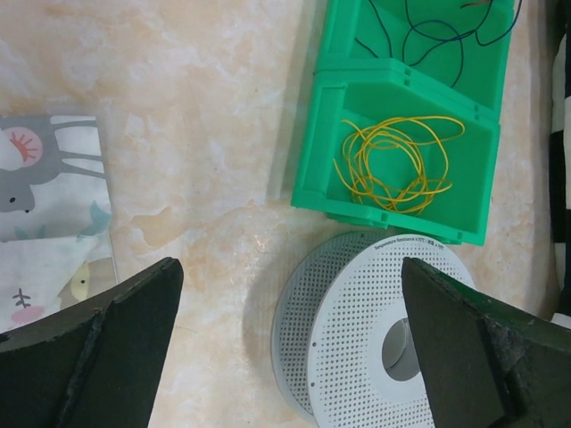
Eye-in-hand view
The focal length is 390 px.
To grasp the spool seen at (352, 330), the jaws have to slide right.
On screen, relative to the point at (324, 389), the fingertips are higher.
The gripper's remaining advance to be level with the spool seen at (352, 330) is 2 inches.
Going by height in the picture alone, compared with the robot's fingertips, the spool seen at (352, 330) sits lower.
